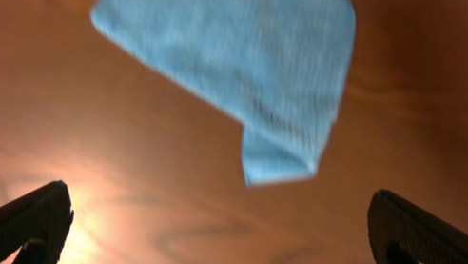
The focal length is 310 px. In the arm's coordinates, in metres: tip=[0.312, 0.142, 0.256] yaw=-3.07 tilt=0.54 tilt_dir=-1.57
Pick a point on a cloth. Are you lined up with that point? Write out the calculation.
Cloth: pixel (241, 30)
Spot straight below the gripper: (208, 153)
Error right in the picture ~ 0.035 m
Error up in the picture ~ 0.140 m
Picture right, in the arm's axes = (cos(yaw), sin(yaw)) = (cos(-3.07), sin(-3.07)) = (-0.997, -0.072)
Picture up, in the arm's axes = (-sin(yaw), cos(yaw)) = (0.072, -0.997)
Move = error right * picture right + error up * picture up = 0.035 * (-0.997, -0.072) + 0.140 * (0.072, -0.997) = (-0.025, -0.142) m
Goal = tip + move = (0.312, 0.142) + (-0.025, -0.142) = (0.287, 0.000) m
Length of the move = sqrt((-0.025)**2 + (-0.142)**2) = 0.144 m
Lined up (within 0.02 m)? 0.144 >= 0.02, so no
